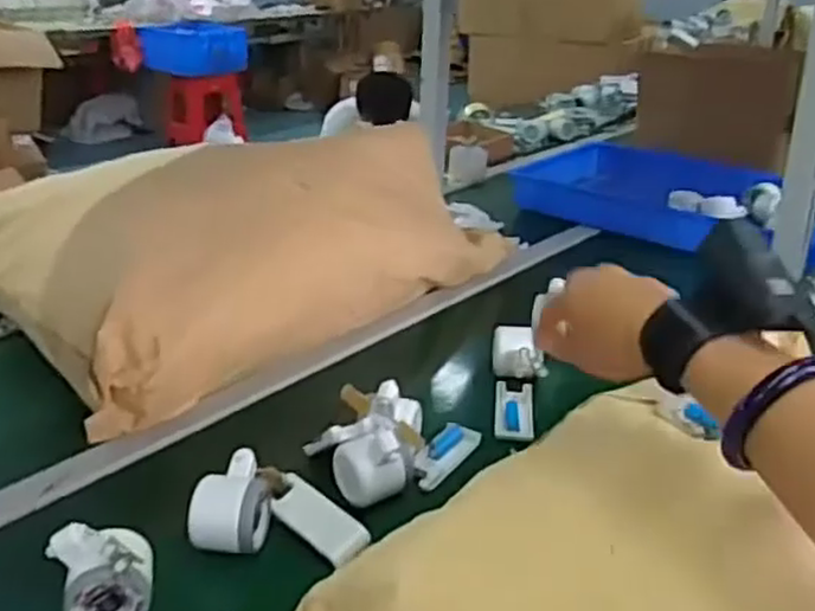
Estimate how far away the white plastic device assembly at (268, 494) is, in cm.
67.7
